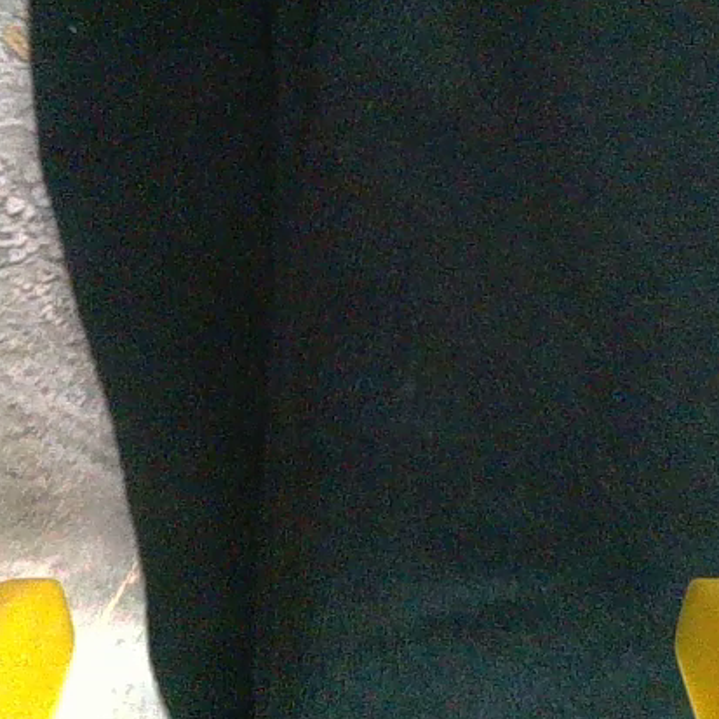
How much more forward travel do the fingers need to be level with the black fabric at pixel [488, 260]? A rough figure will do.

0.04 m

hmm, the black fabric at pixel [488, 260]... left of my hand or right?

right

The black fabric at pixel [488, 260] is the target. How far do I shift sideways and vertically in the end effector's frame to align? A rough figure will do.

0.02 m right, then 0.04 m up

